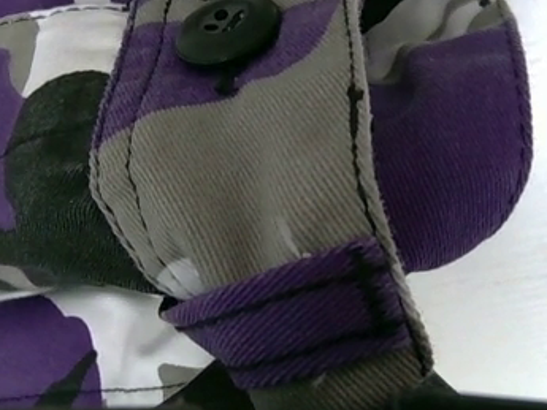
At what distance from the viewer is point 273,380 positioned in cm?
7.8

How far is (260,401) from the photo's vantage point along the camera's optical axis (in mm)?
78

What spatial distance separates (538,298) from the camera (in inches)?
9.31

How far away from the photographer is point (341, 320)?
76mm

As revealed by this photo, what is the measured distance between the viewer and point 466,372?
0.266 meters

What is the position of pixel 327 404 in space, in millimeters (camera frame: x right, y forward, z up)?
(7, 75, -24)

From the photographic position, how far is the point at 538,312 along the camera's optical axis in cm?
24.0

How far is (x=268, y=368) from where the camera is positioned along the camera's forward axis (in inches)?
3.06

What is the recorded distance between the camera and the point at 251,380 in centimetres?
7.9

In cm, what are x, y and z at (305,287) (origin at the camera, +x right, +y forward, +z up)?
(0.4, 7.6, -1.0)

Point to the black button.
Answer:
(225, 27)
